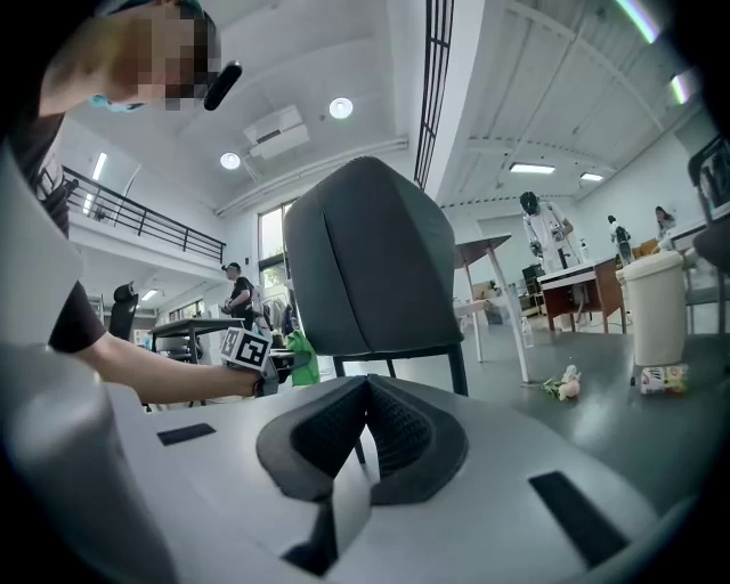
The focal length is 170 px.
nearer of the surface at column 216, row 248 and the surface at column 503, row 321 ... the surface at column 503, row 321
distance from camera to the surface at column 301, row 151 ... 3.88 meters
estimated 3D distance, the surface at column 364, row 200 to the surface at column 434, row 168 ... 3.14 meters
